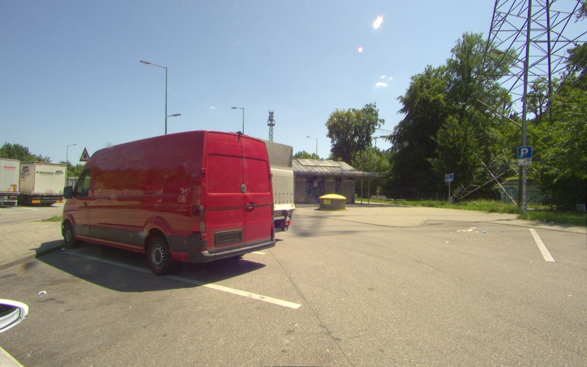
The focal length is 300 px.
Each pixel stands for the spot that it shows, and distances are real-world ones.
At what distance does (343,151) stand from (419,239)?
58.1 meters

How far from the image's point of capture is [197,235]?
15.8ft

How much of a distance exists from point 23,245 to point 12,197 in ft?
79.6

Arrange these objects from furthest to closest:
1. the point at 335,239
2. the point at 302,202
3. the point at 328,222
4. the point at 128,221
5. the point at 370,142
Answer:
the point at 370,142 → the point at 302,202 → the point at 328,222 → the point at 335,239 → the point at 128,221

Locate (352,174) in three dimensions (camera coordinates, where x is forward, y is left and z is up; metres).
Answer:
(28.45, -5.59, 1.30)

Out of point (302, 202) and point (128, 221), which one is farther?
point (302, 202)

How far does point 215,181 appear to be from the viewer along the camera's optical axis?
199 inches

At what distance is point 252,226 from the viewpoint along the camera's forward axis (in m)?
5.65

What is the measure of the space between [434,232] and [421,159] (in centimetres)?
4061

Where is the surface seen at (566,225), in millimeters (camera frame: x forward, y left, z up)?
(13079, -11893, -1510)

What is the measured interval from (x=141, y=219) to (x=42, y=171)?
2974 cm

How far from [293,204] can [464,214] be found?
1388 centimetres

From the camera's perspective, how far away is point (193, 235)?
480cm

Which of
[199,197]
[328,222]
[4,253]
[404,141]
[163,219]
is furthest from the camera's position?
[404,141]

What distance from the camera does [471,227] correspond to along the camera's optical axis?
41.0 ft

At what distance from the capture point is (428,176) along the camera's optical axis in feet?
161

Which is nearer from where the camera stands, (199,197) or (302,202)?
(199,197)

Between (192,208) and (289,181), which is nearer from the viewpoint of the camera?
(192,208)

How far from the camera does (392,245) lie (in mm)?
8507

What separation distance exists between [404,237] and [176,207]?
738 centimetres

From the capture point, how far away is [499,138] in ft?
157

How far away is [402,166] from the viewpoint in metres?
53.0

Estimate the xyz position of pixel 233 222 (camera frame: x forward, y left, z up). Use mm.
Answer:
(5293, 1062, -566)
